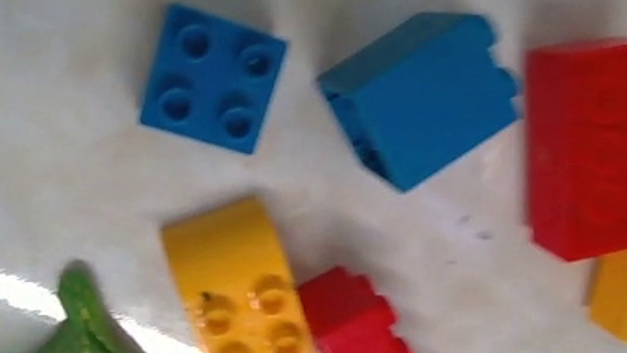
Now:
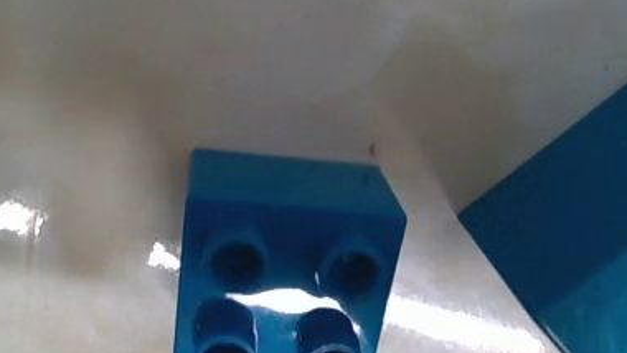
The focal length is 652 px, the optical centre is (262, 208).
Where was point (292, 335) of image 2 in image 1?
[217, 104]
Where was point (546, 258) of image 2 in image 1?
[360, 77]
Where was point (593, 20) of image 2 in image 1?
out of view
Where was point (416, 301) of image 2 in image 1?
[284, 135]
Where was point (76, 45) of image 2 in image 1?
out of view
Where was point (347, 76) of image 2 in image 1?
out of view
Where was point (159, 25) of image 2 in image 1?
out of view
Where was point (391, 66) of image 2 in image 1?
out of view
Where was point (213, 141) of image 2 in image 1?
[180, 0]
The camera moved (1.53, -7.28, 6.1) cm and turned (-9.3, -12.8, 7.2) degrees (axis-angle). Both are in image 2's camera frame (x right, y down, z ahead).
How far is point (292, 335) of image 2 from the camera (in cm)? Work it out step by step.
Match in image 1: (217, 104)
Lens distortion: small
With the camera's turn undone = (217, 104) rotated by (9.3, 12.8, -7.2) degrees = (344, -12)
Disparity in y = -12 - 335 = -347 px
Pixels from centre = -12 - 208 = -220 px
Depth = (focal length × move down - pixels from centre × move ahead) / disparity = (652 × (-7.28) - (-220) × 6.1) / (-347) = (-4746.56 - (-1342)) / (-347) = -3404.56 / (-347) = 9.8 cm
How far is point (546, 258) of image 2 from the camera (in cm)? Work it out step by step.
Match in image 1: (360, 77)
Lens distortion: small
With the camera's turn undone = (360, 77) rotated by (9.3, 12.8, -7.2) degrees = (499, -72)
Disparity in y = -72 - 258 = -330 px
Pixels from centre = -72 - 208 = -280 px
Depth = (focal length × move down - pixels from centre × move ahead) / disparity = (652 × (-7.28) - (-280) × 6.1) / (-330) = (-4746.56 - (-1708)) / (-330) = -3038.56 / (-330) = 9.2 cm
